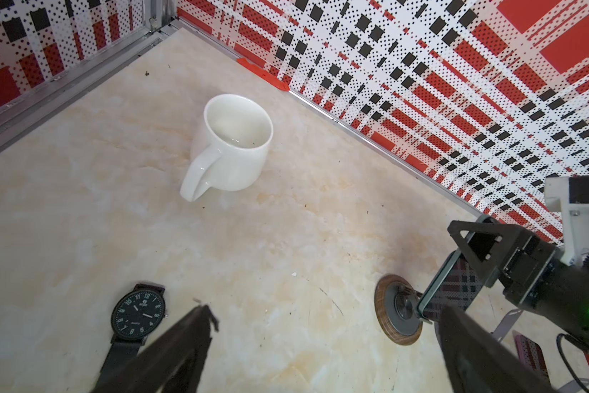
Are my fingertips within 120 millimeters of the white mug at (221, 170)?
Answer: no
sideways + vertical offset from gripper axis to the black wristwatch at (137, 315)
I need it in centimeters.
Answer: 17.0 centimeters to the left / 11.3 centimeters down
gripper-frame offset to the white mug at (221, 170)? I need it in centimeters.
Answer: 12.1 centimeters to the left / 2.9 centimeters down / 19.9 centimeters forward
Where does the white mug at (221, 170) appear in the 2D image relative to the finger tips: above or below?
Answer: above
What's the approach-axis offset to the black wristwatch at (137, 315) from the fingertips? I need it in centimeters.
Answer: 8.3 centimeters
